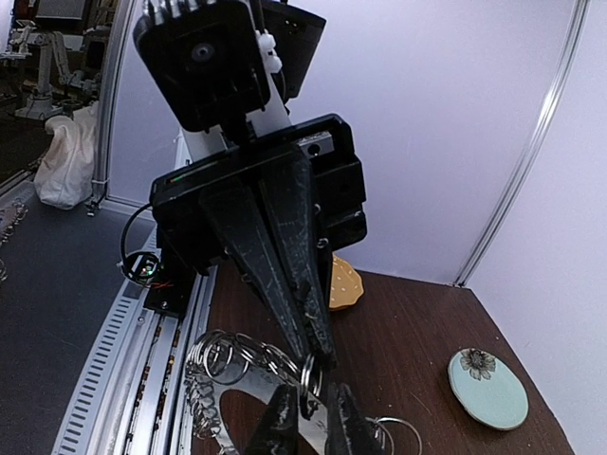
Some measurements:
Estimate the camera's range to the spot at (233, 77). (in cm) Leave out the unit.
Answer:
9.8
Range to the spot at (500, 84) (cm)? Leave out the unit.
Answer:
63.6
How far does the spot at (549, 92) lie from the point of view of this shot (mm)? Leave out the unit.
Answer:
648
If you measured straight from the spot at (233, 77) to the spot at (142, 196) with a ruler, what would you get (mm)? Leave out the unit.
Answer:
678
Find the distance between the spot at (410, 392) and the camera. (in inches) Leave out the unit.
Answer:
18.3
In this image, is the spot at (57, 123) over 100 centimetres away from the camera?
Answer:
no
